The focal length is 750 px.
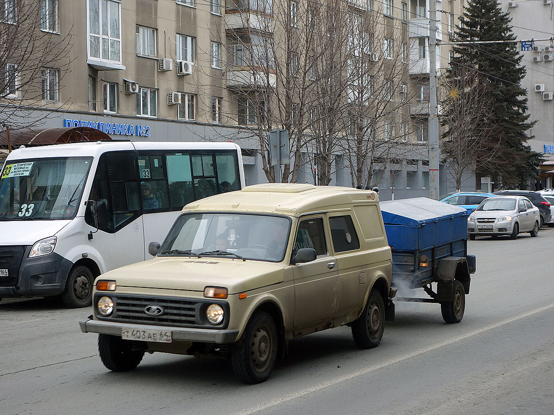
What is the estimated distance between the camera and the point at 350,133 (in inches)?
1102

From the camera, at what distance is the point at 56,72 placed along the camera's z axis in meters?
27.8

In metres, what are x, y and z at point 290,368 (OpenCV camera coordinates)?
(0.13, 1.58, 7.30)

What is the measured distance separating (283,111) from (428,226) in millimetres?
16238

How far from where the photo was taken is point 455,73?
4449 cm

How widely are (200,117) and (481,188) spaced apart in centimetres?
3108

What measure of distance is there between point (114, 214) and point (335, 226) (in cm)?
618

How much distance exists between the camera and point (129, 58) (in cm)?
3208

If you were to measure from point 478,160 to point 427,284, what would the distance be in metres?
38.5

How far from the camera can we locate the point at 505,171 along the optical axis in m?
49.6

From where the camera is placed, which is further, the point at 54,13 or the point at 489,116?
the point at 489,116

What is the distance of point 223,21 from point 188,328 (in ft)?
104

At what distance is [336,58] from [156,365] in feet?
60.6

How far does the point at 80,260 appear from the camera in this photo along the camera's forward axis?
12205mm

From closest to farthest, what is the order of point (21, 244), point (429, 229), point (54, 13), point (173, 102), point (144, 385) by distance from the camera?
point (144, 385), point (429, 229), point (21, 244), point (54, 13), point (173, 102)

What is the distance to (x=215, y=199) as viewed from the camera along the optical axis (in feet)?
25.3

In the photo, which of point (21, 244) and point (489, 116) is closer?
point (21, 244)

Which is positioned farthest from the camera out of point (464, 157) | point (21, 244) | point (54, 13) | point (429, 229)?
point (464, 157)

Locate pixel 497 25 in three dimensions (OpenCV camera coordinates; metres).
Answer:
(14.23, -11.73, 48.15)

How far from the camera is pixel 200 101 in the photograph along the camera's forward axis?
3537 cm

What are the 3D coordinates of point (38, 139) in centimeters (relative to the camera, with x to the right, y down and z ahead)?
(-634, -180, 1979)

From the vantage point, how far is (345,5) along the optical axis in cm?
2486

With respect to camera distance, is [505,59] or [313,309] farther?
[505,59]
